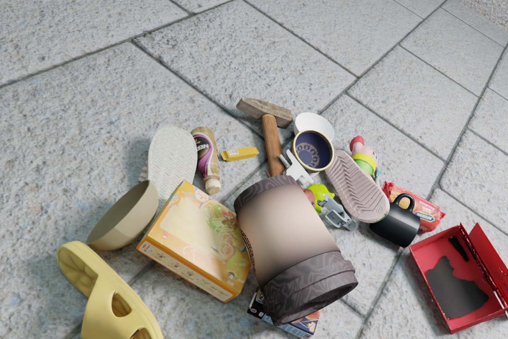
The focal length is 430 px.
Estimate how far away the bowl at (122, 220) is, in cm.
78.4
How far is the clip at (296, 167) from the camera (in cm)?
102.8
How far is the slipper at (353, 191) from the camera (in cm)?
106.8
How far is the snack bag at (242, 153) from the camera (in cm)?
105.9
